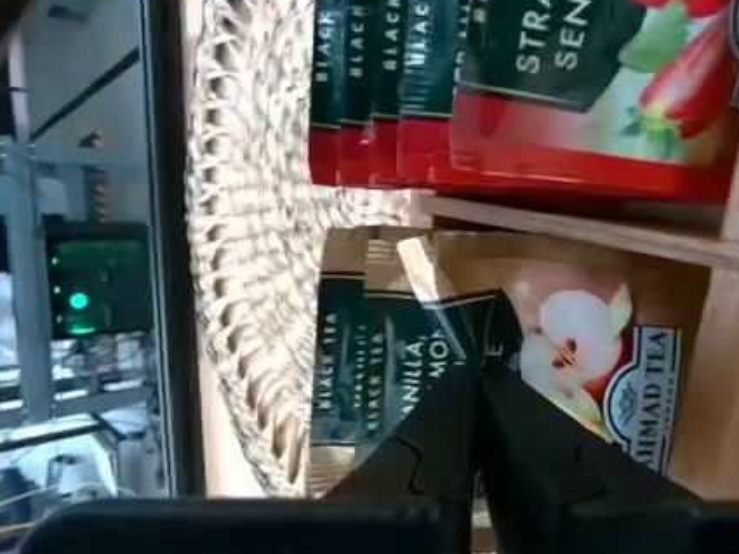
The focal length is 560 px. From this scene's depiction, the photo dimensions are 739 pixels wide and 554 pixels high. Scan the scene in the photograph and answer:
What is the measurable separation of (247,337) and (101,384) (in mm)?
2634

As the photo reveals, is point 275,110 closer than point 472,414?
No

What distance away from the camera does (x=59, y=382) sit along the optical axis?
2.488 meters

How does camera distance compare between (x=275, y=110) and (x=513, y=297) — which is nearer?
(x=513, y=297)

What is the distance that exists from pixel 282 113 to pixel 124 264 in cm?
239.1

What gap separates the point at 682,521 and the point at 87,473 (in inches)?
135.09

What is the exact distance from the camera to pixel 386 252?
0.412 feet

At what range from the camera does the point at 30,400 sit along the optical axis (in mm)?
2260

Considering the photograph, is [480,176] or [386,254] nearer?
[480,176]

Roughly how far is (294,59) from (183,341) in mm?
195

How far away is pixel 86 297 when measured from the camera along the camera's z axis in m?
2.381

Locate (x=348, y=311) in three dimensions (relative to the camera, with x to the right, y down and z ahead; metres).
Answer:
(-0.004, 0.008, 0.127)

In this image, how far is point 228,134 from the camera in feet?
1.033

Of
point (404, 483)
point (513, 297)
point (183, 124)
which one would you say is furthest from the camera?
point (183, 124)

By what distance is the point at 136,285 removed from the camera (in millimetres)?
2487

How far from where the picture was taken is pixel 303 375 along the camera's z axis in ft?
0.885

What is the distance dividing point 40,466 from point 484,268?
3.436 m

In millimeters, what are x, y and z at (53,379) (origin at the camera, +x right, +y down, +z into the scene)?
(-1260, 414, 2378)

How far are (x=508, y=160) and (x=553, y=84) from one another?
1.4cm

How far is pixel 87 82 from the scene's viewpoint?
3.158 metres

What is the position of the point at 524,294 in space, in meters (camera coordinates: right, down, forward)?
(0.032, 0.004, 0.113)

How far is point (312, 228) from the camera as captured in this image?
25.6 cm

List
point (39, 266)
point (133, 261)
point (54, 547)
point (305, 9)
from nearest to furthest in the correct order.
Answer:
point (54, 547)
point (305, 9)
point (39, 266)
point (133, 261)
